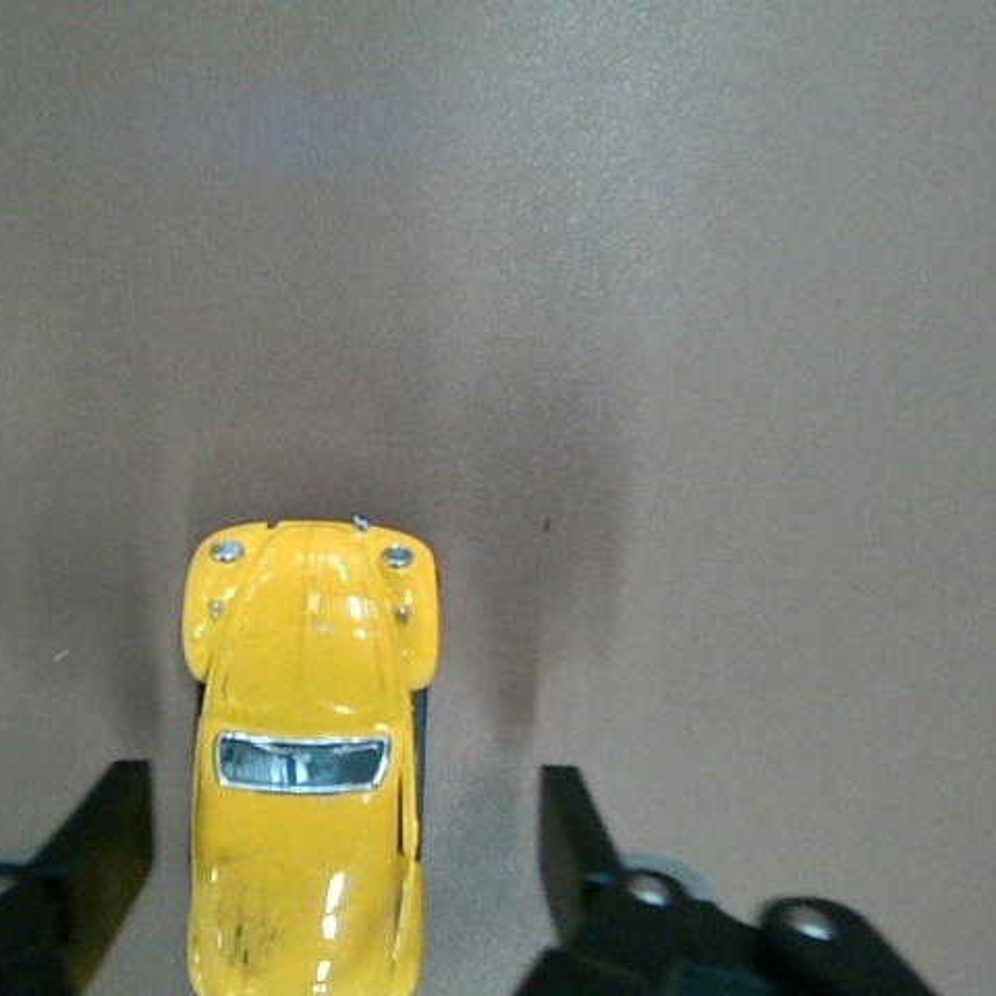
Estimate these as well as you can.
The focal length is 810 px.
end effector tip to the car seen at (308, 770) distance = 3.4 cm
